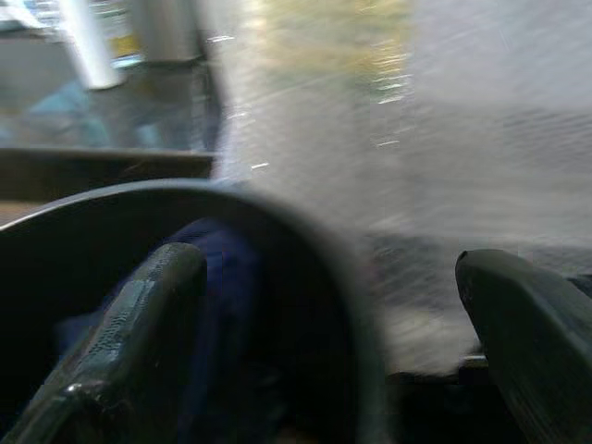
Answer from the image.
I'd like the distance from the camera to pixel (x=251, y=182). A rough figure will do. -> Roughly 26 cm
Pixel (x=497, y=188) and pixel (x=179, y=153): which one is nearer to the camera? -> Pixel (x=497, y=188)
Range to pixel (x=318, y=204)? A rough figure will do. -> Roughly 23 cm
Do you think pixel (x=308, y=75) or pixel (x=425, y=345) is closer to the camera? -> Pixel (x=308, y=75)
For this image, determine the depth of pixel (x=325, y=185). A rough figure will do. -> Roughly 22 cm
